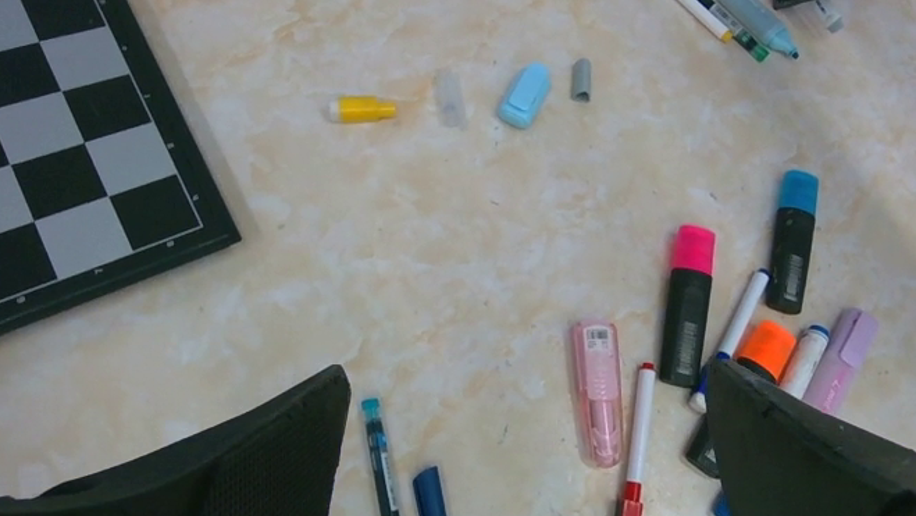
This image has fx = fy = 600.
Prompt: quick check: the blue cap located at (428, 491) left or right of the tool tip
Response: left

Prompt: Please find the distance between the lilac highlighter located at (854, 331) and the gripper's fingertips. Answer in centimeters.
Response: 32.2 centimeters

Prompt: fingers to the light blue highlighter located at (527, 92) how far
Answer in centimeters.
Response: 29.6 centimeters

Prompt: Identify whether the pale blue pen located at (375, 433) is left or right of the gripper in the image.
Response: left

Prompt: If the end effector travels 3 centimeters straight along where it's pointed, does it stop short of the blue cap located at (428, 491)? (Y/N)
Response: Y

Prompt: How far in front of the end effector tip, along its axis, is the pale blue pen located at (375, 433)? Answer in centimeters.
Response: 7.0 centimeters

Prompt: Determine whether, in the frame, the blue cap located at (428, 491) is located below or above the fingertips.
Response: below

